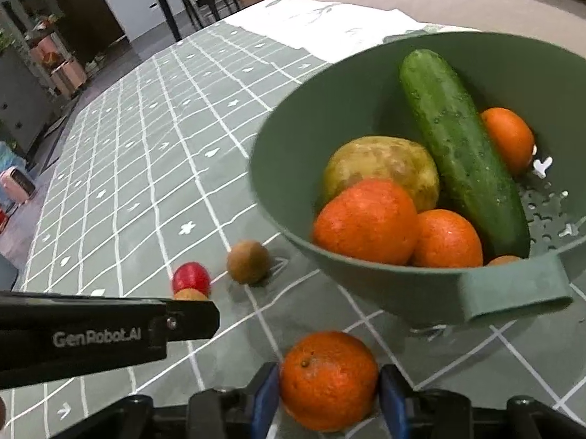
Q1. Suppose I rotate this shot 90° clockwise to make it portrait. Will the small brown round fruit at (x=249, y=259) sit higher or lower in the frame than the yellowish fruit at (x=403, y=161)?
A: higher B: lower
A1. A: higher

Q2. If someone named the wrong side of the yellowish fruit at (x=403, y=161) for the small brown round fruit at (x=249, y=259) from the camera's view, which side would the error say: right or left?
A: left B: right
A2. B: right

Q3. Scanning this image right to left, as in Arabic, would you reach the cucumber before or after the centre?
A: after B: before
A3. B: before

Q4. Using top-left origin pixel coordinates, which of the yellowish fruit at (x=403, y=161) or the small brown round fruit at (x=249, y=259) has the minimum vertical coordinate?
A: the small brown round fruit B: the yellowish fruit
A4. B: the yellowish fruit

Q5. Which of the cucumber or the small brown round fruit at (x=249, y=259) has the larger y coordinate if y increases downward in the image?
A: the small brown round fruit B: the cucumber
A5. A: the small brown round fruit

